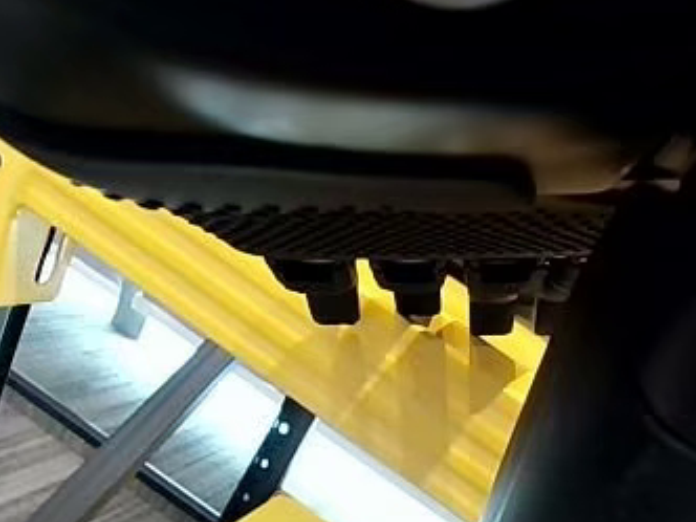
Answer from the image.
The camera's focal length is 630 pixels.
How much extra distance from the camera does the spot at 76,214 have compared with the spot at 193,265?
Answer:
by 4.2 cm
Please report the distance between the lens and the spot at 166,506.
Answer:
It's about 116.1 cm away.
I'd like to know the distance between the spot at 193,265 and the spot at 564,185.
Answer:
About 20.7 cm apart.
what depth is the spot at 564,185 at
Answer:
Roughly 6.5 cm from the viewpoint.
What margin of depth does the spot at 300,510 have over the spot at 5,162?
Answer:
Close to 56.6 cm.
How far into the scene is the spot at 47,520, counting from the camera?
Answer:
The spot at 47,520 sits about 53.3 cm away.
